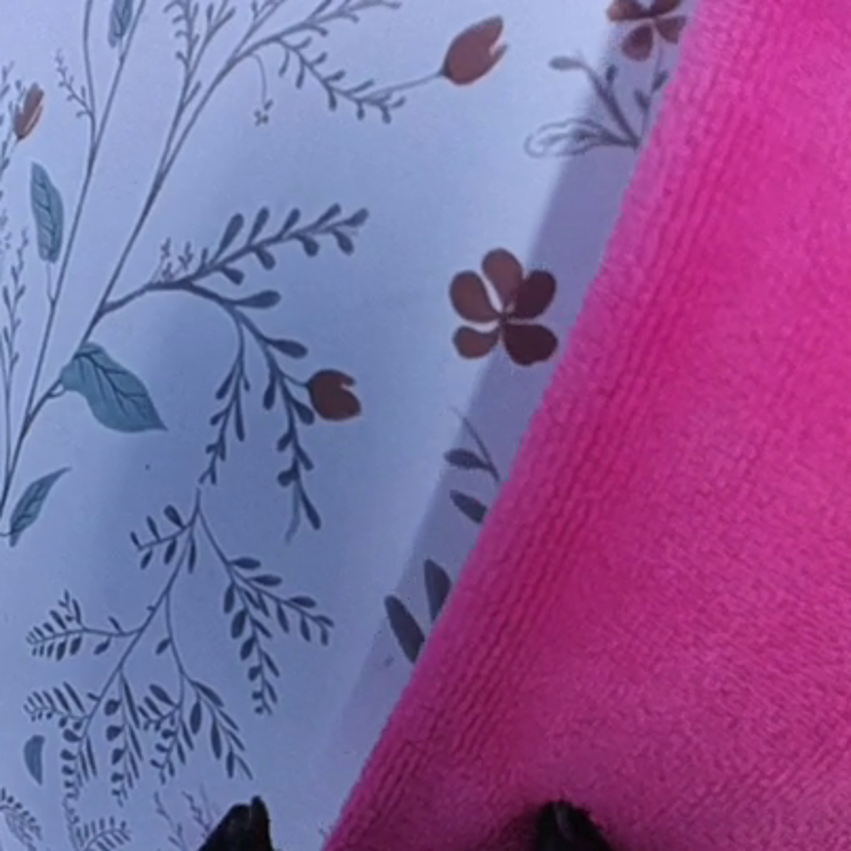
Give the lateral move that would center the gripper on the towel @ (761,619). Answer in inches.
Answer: right by 1.6
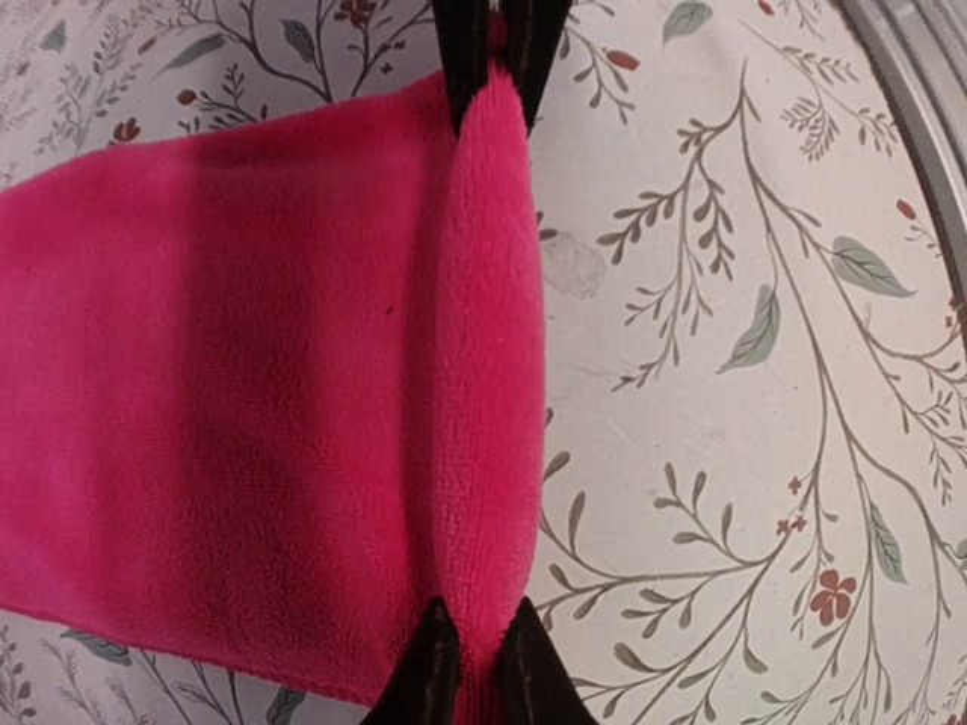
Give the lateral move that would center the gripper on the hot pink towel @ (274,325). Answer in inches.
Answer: left by 2.0
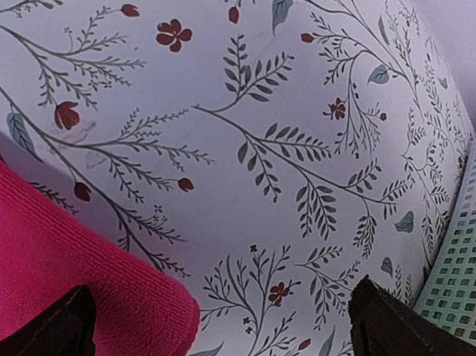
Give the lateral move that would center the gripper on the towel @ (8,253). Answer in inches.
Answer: left by 3.1
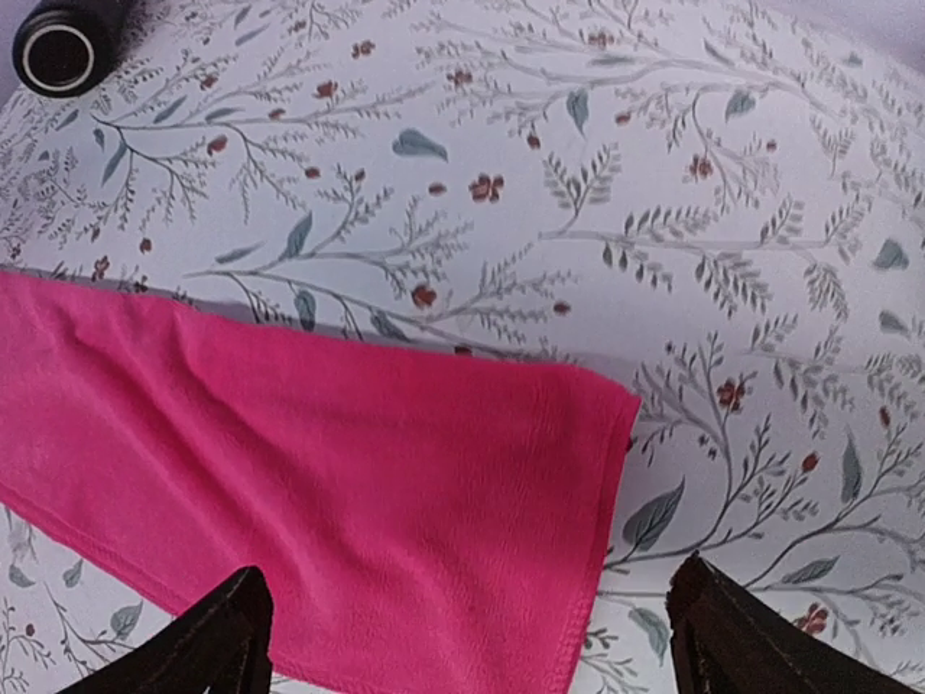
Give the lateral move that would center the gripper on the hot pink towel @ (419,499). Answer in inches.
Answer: left by 0.7
